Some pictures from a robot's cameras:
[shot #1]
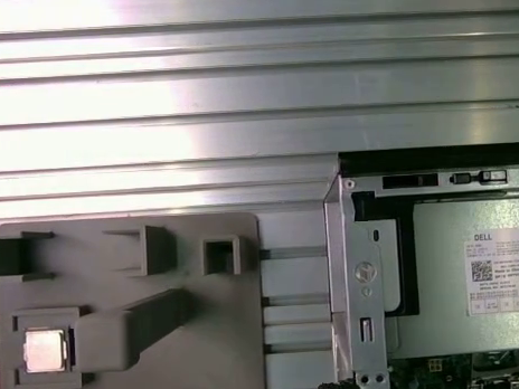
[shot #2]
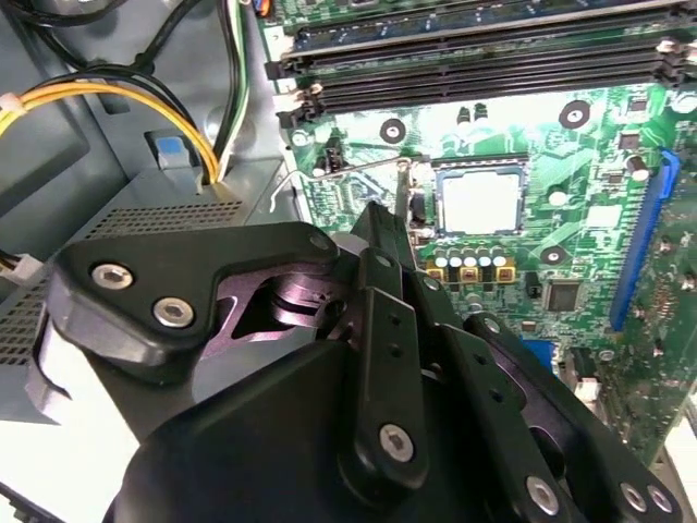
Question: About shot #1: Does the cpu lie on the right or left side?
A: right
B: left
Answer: B

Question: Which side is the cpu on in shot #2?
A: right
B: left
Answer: A

